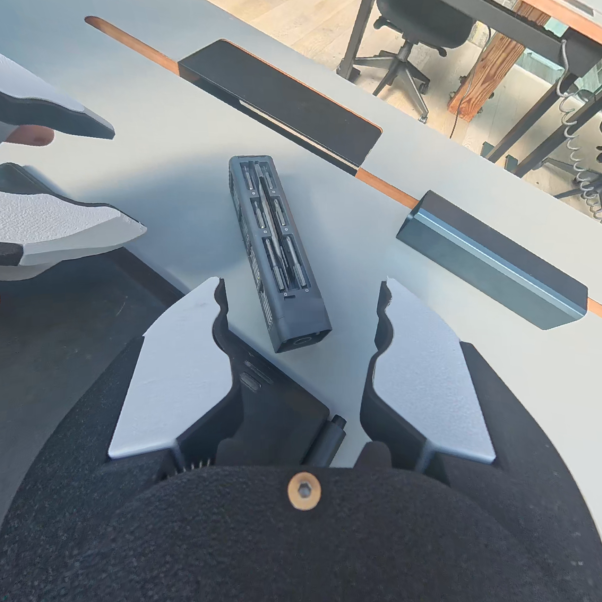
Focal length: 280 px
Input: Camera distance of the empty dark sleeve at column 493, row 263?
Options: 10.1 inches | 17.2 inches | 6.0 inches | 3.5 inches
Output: 10.1 inches
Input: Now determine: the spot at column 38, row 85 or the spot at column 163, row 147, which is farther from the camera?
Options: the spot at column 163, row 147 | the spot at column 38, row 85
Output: the spot at column 163, row 147
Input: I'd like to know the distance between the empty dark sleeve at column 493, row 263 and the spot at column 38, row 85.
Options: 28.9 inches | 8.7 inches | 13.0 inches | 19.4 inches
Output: 13.0 inches
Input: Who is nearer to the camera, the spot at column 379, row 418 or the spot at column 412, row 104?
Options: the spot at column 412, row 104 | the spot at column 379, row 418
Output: the spot at column 379, row 418
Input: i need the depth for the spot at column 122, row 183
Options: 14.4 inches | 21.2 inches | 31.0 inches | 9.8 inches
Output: 9.8 inches
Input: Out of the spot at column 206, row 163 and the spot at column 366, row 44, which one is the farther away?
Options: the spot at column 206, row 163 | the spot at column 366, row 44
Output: the spot at column 366, row 44
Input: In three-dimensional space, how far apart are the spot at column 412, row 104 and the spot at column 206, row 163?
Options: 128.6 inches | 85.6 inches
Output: 85.6 inches
